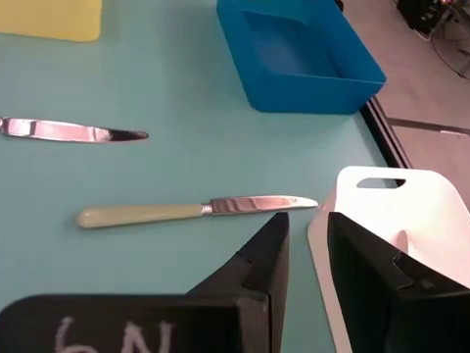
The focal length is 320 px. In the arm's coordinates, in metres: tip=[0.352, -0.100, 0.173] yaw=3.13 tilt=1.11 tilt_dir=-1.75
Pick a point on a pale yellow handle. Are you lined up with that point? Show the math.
Pale yellow handle: pixel (96, 217)
Where the gripper would land if lowered vertically: (219, 349)
Offset right in the image ≈ -0.111 m
Offset up in the image ≈ 0.080 m
Image right, in the arm's axes = (cos(yaw), sin(yaw)) = (cos(3.13), sin(3.13)) = (-1.000, 0.012)
Image up, in the arm's axes = (-sin(yaw), cos(yaw)) = (-0.012, -1.000)
Move = offset right · image right + offset up · image up = -0.111 · (-1.000, 0.012) + 0.080 · (-0.012, -1.000) = (0.110, -0.081) m
Target = tip + move = (0.352, -0.100) + (0.110, -0.081) = (0.462, -0.181) m
Length of the move = √(0.110² + (-0.081)²) = 0.137 m
Lined up (within 0.02 m)? 0.137 ≥ 0.02, so no
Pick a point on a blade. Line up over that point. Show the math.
Blade: pixel (251, 204)
Where the gripper would land if lowered vertically: (219, 349)
Offset right in the image ≈ 0.012 m
Offset up in the image ≈ 0.127 m
Image right, in the arm's axes = (cos(yaw), sin(yaw)) = (cos(3.13), sin(3.13)) = (-1.000, 0.012)
Image up, in the arm's axes = (-sin(yaw), cos(yaw)) = (-0.012, -1.000)
Move = offset right · image right + offset up · image up = 0.012 · (-1.000, 0.012) + 0.127 · (-0.012, -1.000) = (-0.014, -0.127) m
Target = tip + move = (0.352, -0.100) + (-0.014, -0.127) = (0.338, -0.227) m
Length of the move = √((-0.014)² + (-0.127)²) = 0.128 m
Already lined up (within 0.02 m)? 0.128 ≥ 0.02, so no
